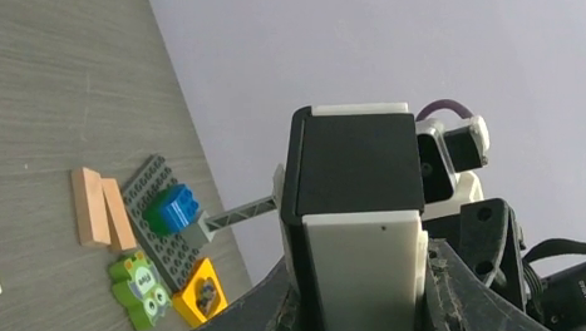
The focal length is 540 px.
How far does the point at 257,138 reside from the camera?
0.885 meters

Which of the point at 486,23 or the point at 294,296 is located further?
the point at 486,23

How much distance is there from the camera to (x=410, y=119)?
0.095 meters

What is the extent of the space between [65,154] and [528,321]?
542 millimetres

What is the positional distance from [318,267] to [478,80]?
2.548 ft

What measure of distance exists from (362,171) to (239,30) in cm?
83.6

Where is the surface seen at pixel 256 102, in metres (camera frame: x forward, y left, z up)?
(0.885, 0.053, 0.100)

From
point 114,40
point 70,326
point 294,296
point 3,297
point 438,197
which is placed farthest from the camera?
point 114,40

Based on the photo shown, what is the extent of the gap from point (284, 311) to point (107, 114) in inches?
23.80

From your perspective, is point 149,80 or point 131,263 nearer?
point 131,263

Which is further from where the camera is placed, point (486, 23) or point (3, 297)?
point (486, 23)

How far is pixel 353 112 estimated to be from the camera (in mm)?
98

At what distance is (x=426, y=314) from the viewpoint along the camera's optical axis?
9.8 cm

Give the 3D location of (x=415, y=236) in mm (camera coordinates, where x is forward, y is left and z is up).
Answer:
(84, -20, -11)

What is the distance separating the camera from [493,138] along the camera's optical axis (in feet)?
2.608

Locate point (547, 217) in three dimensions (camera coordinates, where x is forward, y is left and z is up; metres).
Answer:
(0.776, -0.389, -0.079)

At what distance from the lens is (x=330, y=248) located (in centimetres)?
8.7

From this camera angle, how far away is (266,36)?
2.890ft

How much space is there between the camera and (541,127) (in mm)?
777

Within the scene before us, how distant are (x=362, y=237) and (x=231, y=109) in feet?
2.699

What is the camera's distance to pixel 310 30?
0.864 m

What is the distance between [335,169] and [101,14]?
0.711 m

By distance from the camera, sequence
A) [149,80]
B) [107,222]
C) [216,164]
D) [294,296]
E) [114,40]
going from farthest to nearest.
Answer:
[216,164] > [149,80] > [114,40] > [107,222] > [294,296]
